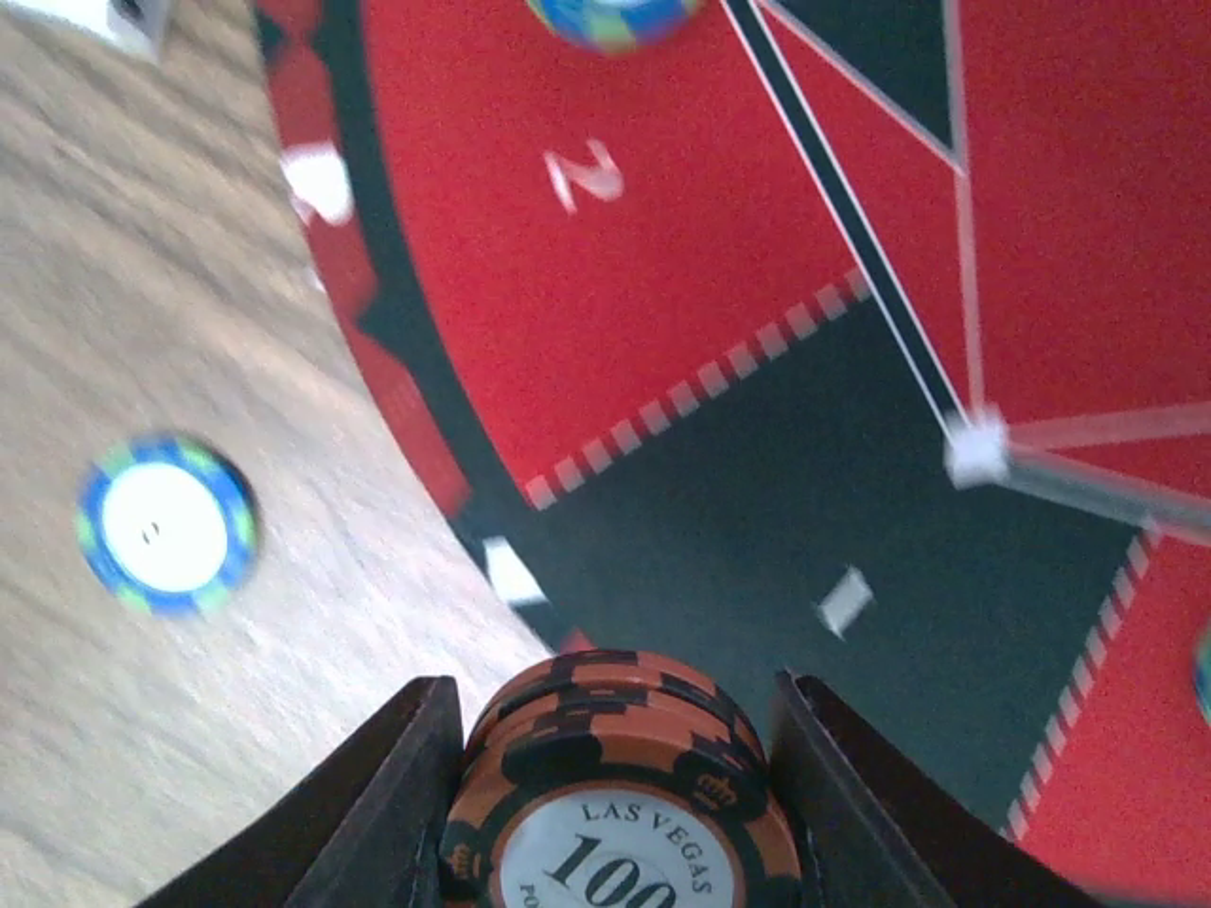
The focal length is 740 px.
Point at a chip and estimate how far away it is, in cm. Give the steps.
Location: (165, 524)
Edge pixels: (76, 524), (254, 524)
Span in pixels = 254 - 76 = 178 px
Real span ~ 4.1 cm
Depth = focal length * real span / span in pixels = 740 * 4.1 / 178 = 17.0 cm
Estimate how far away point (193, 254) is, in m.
0.161
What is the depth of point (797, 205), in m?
0.158
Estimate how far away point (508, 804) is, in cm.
7.7
